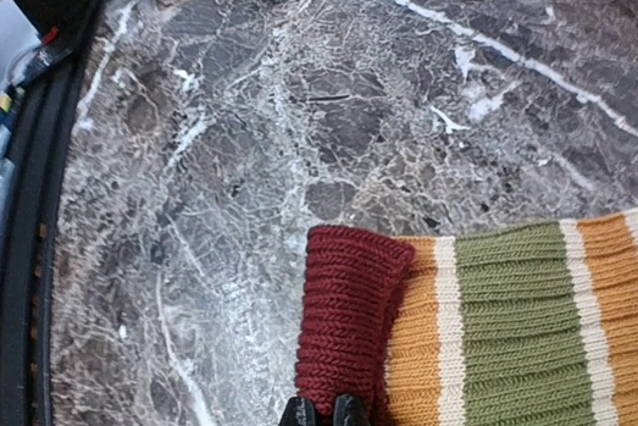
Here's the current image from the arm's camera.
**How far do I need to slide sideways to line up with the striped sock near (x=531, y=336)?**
right by 5 cm

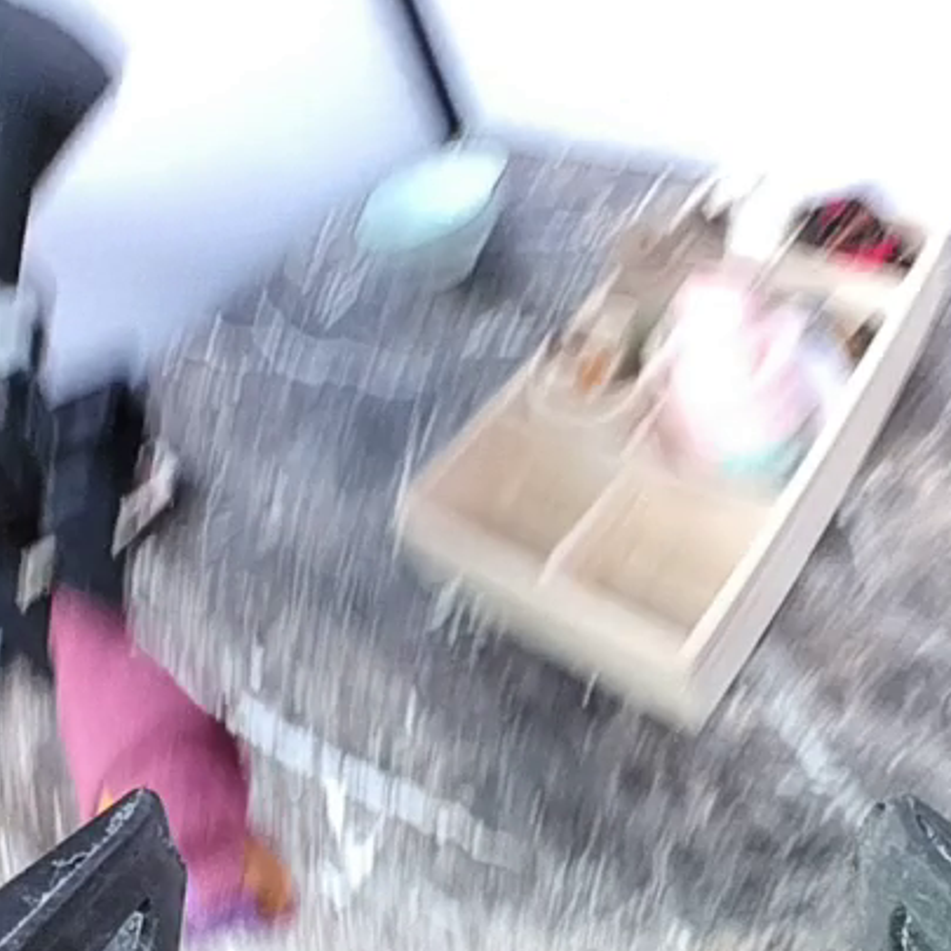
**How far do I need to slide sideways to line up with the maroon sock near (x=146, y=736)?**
left by 8 cm

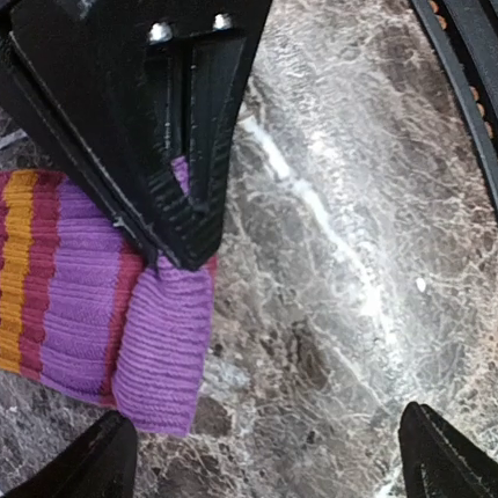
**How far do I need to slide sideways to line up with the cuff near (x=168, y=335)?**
left by 3 cm

